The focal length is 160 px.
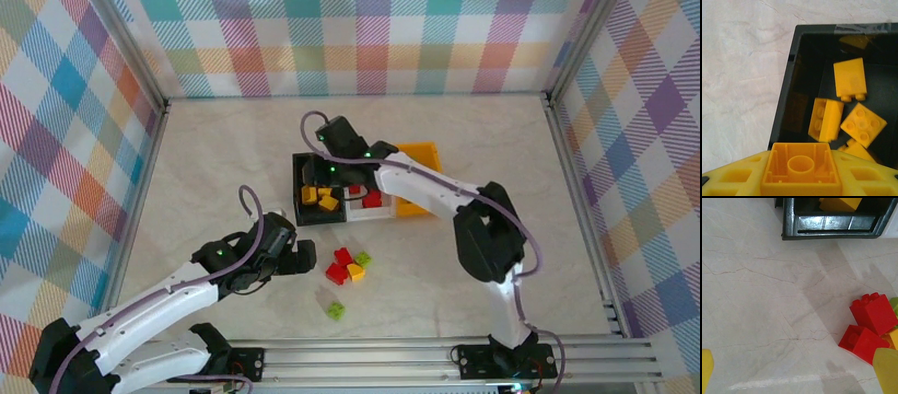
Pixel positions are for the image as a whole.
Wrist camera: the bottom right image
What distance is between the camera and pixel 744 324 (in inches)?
6.93

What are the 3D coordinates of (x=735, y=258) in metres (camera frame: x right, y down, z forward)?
(-0.074, -0.043, 0.180)

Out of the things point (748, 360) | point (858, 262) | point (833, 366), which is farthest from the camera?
point (858, 262)

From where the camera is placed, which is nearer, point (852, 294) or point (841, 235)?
point (841, 235)

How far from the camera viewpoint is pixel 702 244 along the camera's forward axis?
6.77 inches

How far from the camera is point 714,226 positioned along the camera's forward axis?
0.177 m

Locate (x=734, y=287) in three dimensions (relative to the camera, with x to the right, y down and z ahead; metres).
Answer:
(-0.074, -0.010, 0.177)

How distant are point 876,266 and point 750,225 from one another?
6.87 inches

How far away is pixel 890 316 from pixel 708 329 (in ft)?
0.666

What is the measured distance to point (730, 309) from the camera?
0.570 ft

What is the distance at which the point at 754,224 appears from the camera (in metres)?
0.189

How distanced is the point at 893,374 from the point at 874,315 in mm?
112

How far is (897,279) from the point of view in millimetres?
235

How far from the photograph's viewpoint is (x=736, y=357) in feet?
0.560

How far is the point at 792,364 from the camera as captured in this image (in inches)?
7.32

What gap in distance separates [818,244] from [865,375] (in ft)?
0.587

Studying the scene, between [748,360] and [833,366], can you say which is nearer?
[748,360]
